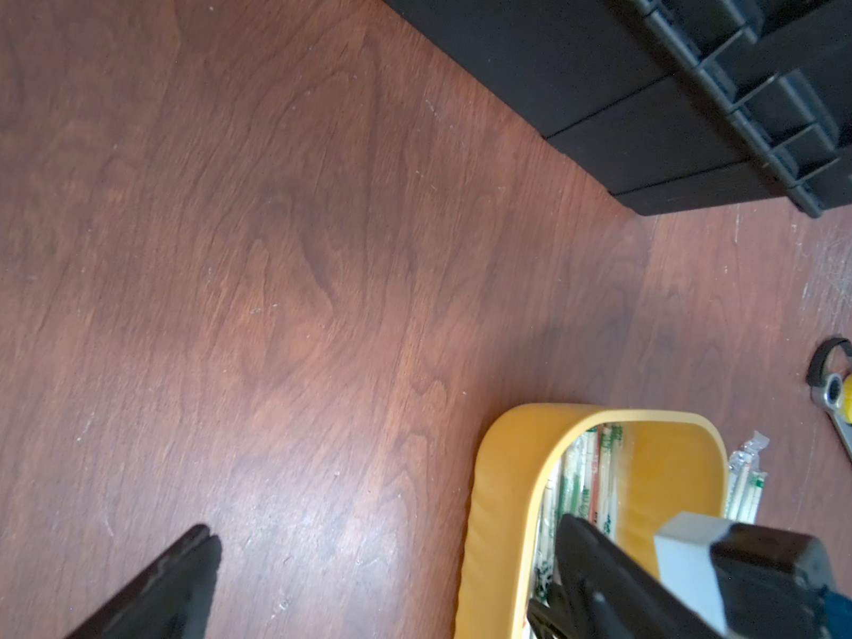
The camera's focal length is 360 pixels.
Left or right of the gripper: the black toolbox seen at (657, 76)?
Right.
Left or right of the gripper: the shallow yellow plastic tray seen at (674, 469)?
Right.
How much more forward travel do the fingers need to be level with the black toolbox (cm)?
Roughly 12.8 centimetres.
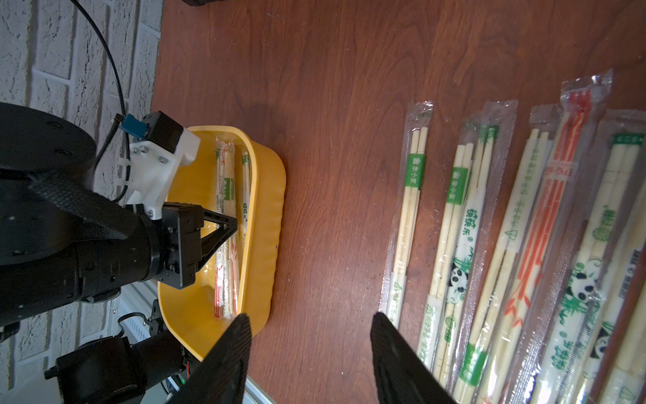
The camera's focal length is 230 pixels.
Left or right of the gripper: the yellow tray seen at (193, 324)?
Left.
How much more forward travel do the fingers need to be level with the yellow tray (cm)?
Roughly 13.5 centimetres.
